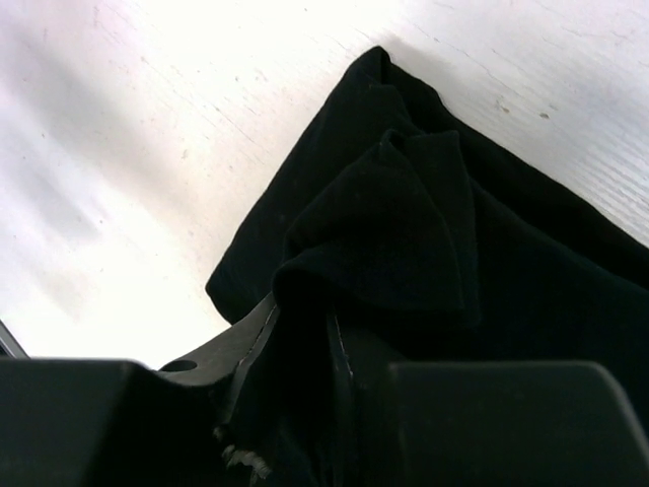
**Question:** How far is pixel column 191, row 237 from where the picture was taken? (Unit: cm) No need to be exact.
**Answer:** 28 cm

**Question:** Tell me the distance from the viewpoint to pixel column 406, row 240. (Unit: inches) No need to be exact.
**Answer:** 6 in

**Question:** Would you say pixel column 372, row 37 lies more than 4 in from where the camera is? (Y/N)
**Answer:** Y

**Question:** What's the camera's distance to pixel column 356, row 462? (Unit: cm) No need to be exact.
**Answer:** 5 cm

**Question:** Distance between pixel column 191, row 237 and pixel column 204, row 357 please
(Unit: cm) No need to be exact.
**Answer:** 22 cm

